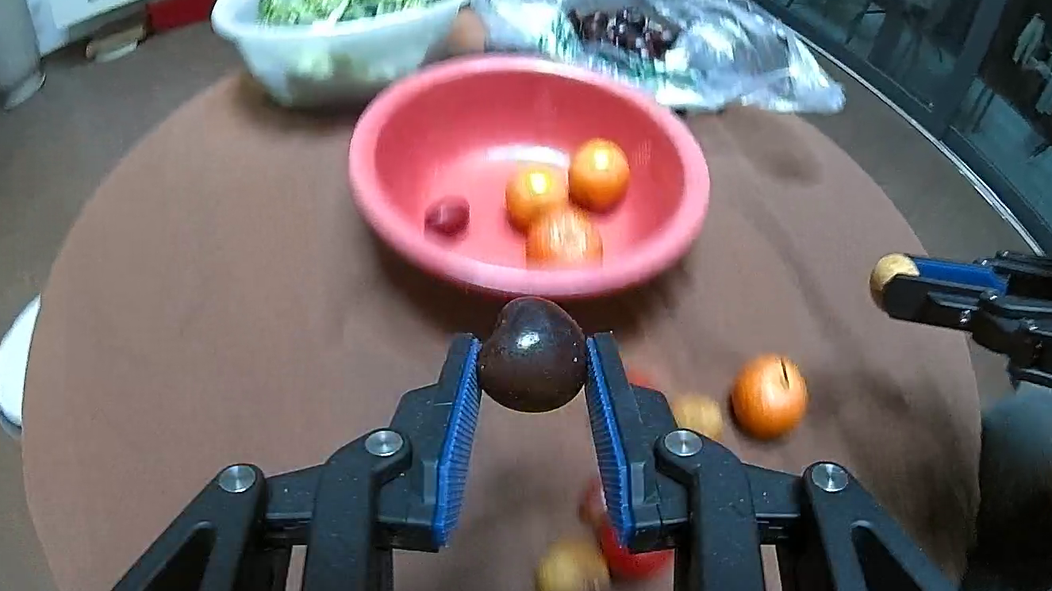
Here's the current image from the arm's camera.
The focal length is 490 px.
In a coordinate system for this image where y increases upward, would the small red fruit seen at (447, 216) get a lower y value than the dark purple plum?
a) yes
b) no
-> b)
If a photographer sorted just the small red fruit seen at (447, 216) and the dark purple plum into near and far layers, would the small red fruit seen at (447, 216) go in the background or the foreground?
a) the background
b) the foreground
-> a)
